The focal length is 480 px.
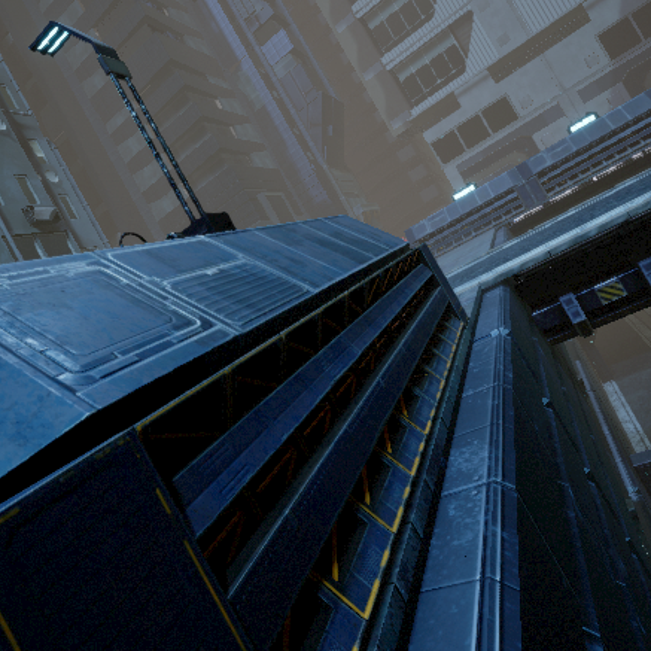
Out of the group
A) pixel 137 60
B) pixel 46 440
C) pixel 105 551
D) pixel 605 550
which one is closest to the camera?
pixel 105 551

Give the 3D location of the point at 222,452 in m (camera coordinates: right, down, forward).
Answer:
(-0.37, 0.44, 1.73)

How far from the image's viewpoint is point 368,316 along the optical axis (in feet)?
11.6

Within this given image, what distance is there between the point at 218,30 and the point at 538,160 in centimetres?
3524

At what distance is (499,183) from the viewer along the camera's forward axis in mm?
21986

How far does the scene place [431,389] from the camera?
387cm

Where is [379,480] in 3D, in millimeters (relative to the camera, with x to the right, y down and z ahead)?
(287, 830, 2695)

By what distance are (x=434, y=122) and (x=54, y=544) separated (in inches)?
2137

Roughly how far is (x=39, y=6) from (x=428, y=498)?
5168cm

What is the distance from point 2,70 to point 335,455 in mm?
27729

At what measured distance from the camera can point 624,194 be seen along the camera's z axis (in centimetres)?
955

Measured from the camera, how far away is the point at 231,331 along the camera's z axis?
2150 mm

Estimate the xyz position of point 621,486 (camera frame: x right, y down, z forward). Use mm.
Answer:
(6352, 3394, 10800)

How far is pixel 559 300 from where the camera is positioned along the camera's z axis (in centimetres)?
871

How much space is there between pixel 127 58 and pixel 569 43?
3767 cm

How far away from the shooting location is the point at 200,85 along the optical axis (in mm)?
37143

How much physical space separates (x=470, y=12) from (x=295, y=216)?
25363mm

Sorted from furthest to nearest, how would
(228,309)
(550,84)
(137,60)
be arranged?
(550,84)
(137,60)
(228,309)

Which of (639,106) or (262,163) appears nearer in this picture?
(639,106)

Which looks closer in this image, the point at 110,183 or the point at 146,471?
the point at 146,471

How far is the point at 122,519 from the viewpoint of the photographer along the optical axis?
49.4 inches

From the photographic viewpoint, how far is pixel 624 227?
8.01m
